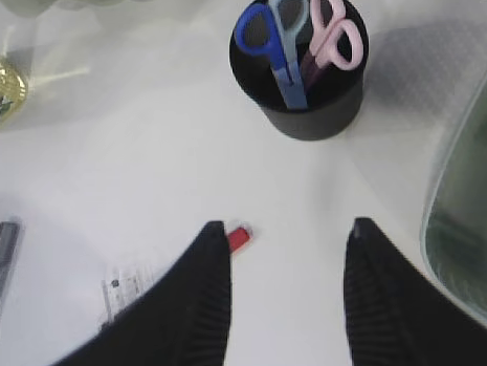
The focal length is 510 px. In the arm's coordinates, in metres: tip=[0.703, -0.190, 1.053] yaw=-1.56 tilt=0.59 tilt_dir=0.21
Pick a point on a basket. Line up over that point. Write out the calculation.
Basket: pixel (455, 208)
Spot straight below the gripper: (325, 213)
Gap right in the image ≈ 0.092 m
Gap up in the image ≈ 0.003 m
Image right, in the arm's axes = (cos(yaw), sin(yaw)) = (cos(-1.56), sin(-1.56)) = (0.011, -1.000)
Image up, in the arm's axes = (-sin(yaw), cos(yaw)) = (1.000, 0.011)
Move = gap right × image right + gap up × image up = 0.092 × (0.011, -1.000) + 0.003 × (1.000, 0.011) = (0.004, -0.092) m
Goal = tip + move = (0.703, -0.190) + (0.004, -0.092) = (0.707, -0.282) m
Length of the move = √(0.004² + (-0.092)²) = 0.092 m
Lined up before moving (within 0.02 m)? 0.092 ≥ 0.02, so no
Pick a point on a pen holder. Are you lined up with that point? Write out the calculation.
Pen holder: pixel (314, 122)
Spot straight below the gripper: (325, 213)
Gap right in the image ≈ -0.003 m
Gap up in the image ≈ 0.057 m
Image right, in the arm's axes = (cos(yaw), sin(yaw)) = (cos(-1.56), sin(-1.56)) = (0.011, -1.000)
Image up, in the arm's axes = (-sin(yaw), cos(yaw)) = (1.000, 0.011)
Move = gap right × image right + gap up × image up = -0.003 × (0.011, -1.000) + 0.057 × (1.000, 0.011) = (0.057, 0.004) m
Goal = tip + move = (0.703, -0.190) + (0.057, 0.004) = (0.760, -0.186) m
Length of the move = √(0.057² + 0.004²) = 0.057 m
Lined up (within 0.02 m)? 0.057 ≥ 0.02, so no
